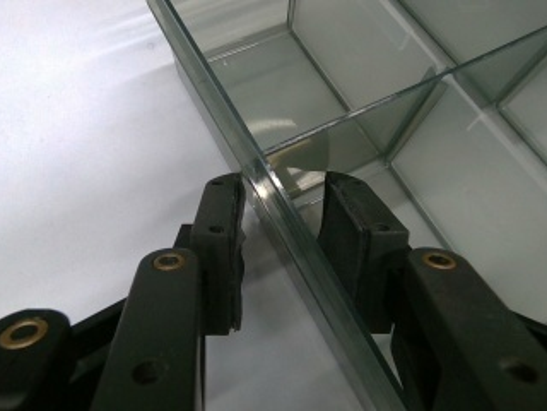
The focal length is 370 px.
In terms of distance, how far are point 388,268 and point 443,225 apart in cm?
4.6

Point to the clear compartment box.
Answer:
(411,110)

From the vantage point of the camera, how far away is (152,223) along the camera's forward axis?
0.367 feet

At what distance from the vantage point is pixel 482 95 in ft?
0.389

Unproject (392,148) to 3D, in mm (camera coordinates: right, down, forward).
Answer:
(36, -17, 115)

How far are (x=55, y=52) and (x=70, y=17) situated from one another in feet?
0.058

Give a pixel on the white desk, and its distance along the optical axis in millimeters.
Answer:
(26, 154), 118 millimeters

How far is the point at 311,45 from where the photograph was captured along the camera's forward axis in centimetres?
13.8

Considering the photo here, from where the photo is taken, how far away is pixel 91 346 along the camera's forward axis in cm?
6.2

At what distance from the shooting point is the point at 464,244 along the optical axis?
10.7cm

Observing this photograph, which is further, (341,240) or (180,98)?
(180,98)

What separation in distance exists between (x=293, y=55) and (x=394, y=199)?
0.066 metres

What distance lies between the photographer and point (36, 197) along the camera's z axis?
11.3 centimetres

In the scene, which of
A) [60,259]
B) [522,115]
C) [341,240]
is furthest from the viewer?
[522,115]

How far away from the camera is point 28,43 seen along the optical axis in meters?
0.135

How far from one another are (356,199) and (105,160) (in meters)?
0.083

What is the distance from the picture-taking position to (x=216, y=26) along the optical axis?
0.462ft

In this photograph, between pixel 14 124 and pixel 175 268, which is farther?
pixel 14 124

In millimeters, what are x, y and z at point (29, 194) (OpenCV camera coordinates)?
(-76, -3, 113)
